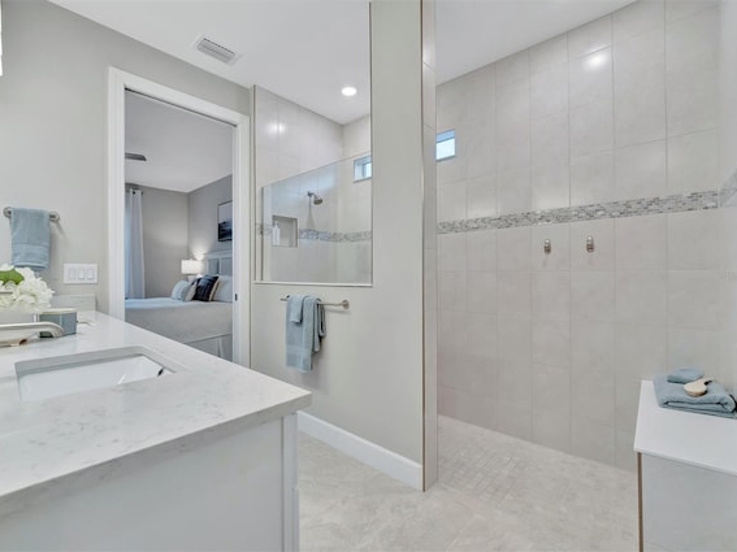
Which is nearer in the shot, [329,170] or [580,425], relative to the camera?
[580,425]

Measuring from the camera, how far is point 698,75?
1.88m

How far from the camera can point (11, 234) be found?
182 centimetres

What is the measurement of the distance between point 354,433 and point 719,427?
1606 mm

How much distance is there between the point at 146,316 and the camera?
11.7 ft

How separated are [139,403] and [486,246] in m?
2.38

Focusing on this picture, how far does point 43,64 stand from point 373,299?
7.56ft

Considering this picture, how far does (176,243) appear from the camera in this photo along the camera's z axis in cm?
620

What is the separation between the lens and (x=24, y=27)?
1.88 m

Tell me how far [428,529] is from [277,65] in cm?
299

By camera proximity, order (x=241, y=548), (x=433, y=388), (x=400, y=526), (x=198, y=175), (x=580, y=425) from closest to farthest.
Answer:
(x=241, y=548) < (x=400, y=526) < (x=433, y=388) < (x=580, y=425) < (x=198, y=175)

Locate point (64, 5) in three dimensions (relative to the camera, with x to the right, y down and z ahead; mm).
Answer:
(-1781, -1582, 1998)

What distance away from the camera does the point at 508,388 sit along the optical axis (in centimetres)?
249

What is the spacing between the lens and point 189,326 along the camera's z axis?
3.77 metres

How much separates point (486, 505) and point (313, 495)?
2.68 ft

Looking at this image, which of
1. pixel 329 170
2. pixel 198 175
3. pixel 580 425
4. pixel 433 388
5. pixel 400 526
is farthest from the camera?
pixel 198 175

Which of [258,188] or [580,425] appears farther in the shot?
[258,188]

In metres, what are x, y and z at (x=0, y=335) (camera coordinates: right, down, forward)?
(-1.28, 0.21, 1.18)

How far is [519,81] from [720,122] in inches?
43.9

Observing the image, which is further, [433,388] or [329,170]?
[329,170]

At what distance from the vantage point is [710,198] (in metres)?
1.85

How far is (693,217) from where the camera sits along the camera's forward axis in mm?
1888

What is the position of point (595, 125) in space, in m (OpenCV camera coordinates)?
(1.33, -0.89, 2.17)
